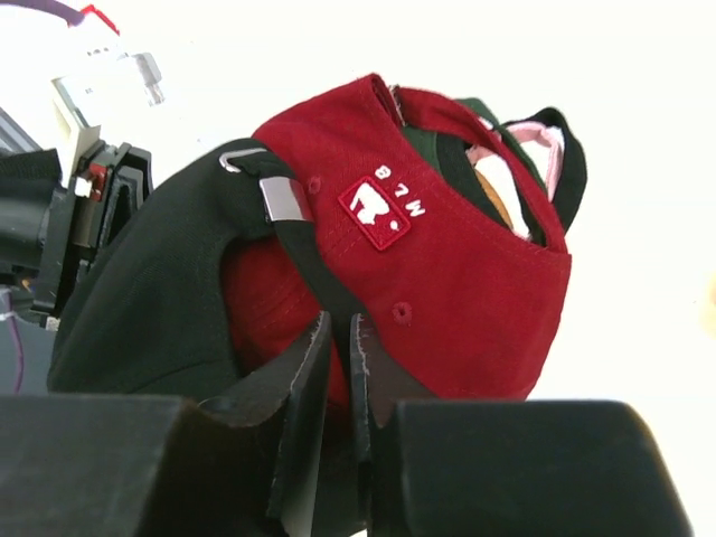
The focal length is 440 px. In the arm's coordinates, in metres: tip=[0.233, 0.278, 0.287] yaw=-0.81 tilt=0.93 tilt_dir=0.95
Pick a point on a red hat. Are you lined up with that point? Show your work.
Red hat: pixel (461, 295)
Spot straight below the gripper: (339, 323)
Error right in the image ~ 0.039 m
Error up in the image ~ 0.009 m
Image right, in the arm's axes = (cos(yaw), sin(yaw)) = (cos(-0.81), sin(-0.81)) = (0.689, -0.724)
Image up, in the arm's axes = (-sin(yaw), cos(yaw)) = (0.724, 0.689)
Move = error right * image right + error up * image up = 0.039 * (0.689, -0.724) + 0.009 * (0.724, 0.689) = (0.033, -0.022) m
Goal = tip + move = (0.233, 0.278) + (0.033, -0.022) = (0.266, 0.256) m
Length of the move = sqrt(0.033**2 + (-0.022)**2) = 0.040 m
Lined up (within 0.02 m)? 0.040 >= 0.02, so no
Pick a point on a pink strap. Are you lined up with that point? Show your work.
Pink strap: pixel (526, 131)
Spot straight below the gripper: (339, 323)
Error right in the image ~ 0.069 m
Error up in the image ~ 0.087 m
Image right, in the arm's axes = (cos(yaw), sin(yaw)) = (cos(-0.81), sin(-0.81)) = (0.689, -0.724)
Image up, in the arm's axes = (-sin(yaw), cos(yaw)) = (0.724, 0.689)
Move = error right * image right + error up * image up = 0.069 * (0.689, -0.724) + 0.087 * (0.724, 0.689) = (0.111, 0.010) m
Goal = tip + move = (0.233, 0.278) + (0.111, 0.010) = (0.344, 0.288) m
Length of the move = sqrt(0.111**2 + 0.010**2) = 0.111 m
Lined up (within 0.02 m)? 0.111 >= 0.02, so no
